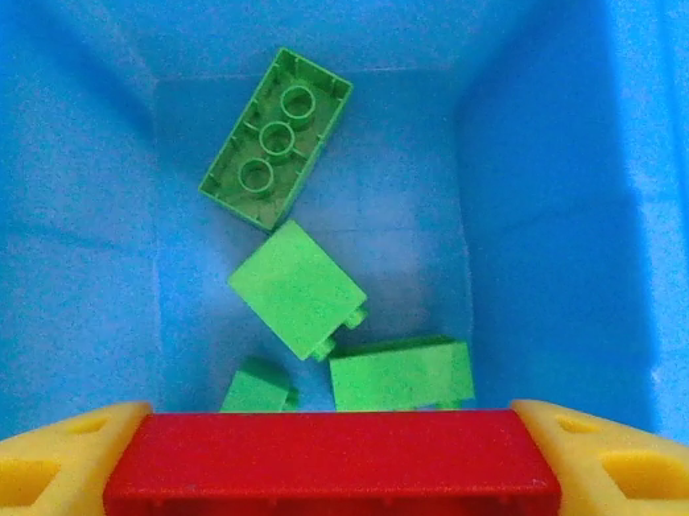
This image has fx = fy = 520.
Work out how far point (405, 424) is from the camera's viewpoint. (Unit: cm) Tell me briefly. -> 7.9 centimeters from the camera.
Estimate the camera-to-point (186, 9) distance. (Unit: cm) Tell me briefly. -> About 16.1 centimeters.
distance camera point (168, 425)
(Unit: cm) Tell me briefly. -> 8.0 centimeters, roughly.
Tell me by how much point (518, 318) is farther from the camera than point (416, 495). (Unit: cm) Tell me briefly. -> 10.3 centimeters farther.
